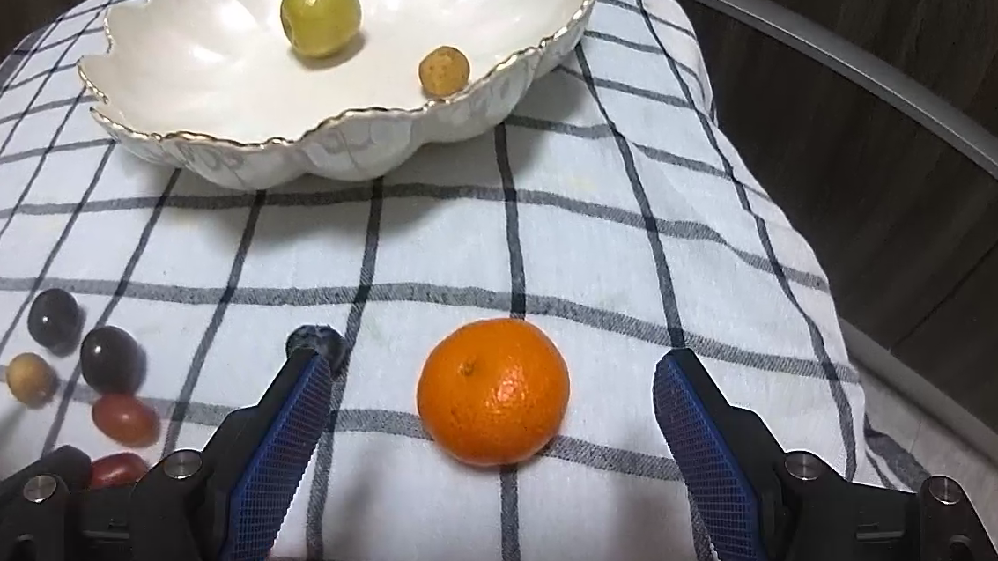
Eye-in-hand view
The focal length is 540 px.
> Find the distance between the orange at (491, 392) and the camera.
Approx. 144 millimeters.
> I'd like to know the width of the orange at (491, 392).
Approx. 45 millimeters.
> Give the 3D distance separating the white scalloped bowl at (198, 82) and the orange at (491, 392).
Approx. 265 millimeters.
